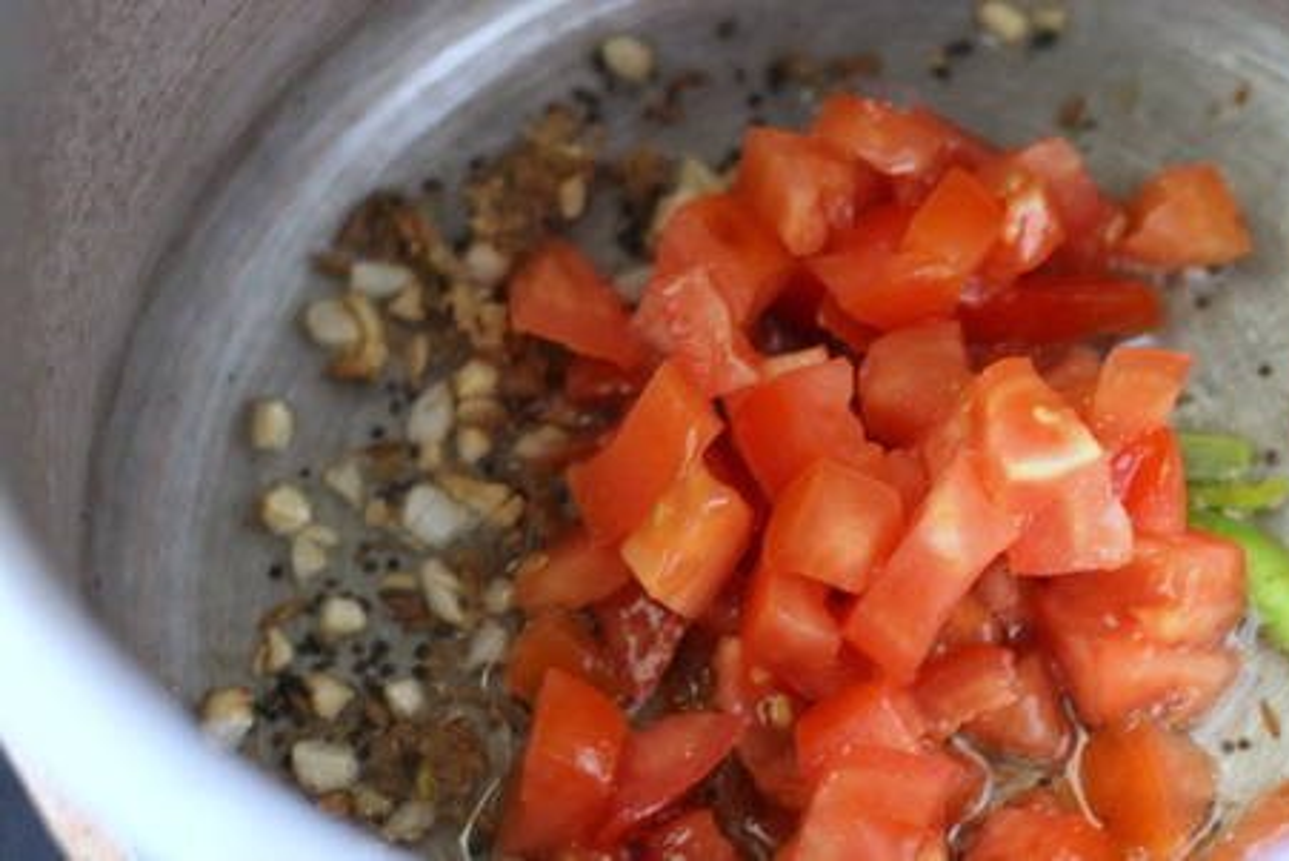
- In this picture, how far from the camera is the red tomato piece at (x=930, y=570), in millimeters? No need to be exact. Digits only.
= 319
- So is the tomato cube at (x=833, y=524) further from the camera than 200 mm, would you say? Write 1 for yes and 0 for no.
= 1
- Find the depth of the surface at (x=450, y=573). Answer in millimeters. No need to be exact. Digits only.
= 344
